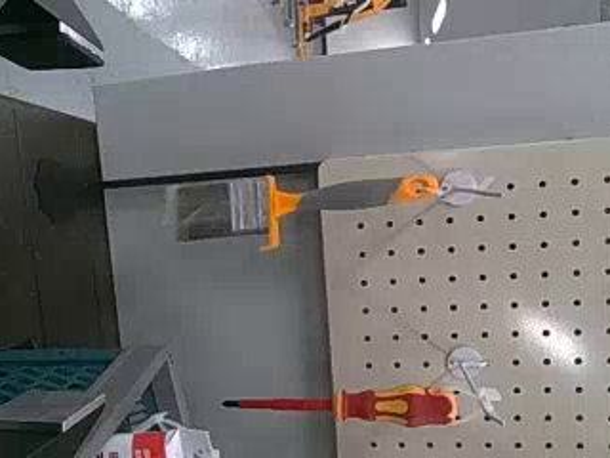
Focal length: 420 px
- depth reading for the spot at column 366, row 88 (centimetres): 43.0
- the spot at column 294, row 353 depth from viewpoint (centimetres): 46.5
- closer to viewer the spot at column 134, row 306 vs the spot at column 27, row 346: spot at column 27, row 346
- the spot at column 189, row 207 observed depth (centimetres): 36.7
